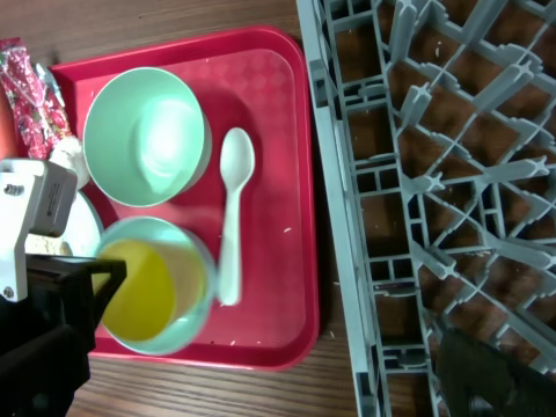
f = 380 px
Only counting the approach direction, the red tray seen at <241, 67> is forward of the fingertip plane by 29.2 centimetres.
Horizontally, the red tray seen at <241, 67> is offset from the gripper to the left.
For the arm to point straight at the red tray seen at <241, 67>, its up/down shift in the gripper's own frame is 4.5 centimetres up.
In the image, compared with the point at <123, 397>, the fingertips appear higher.
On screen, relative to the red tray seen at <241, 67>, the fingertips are lower.
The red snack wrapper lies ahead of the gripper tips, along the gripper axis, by 32.1 centimetres.
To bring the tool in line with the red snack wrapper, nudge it left.
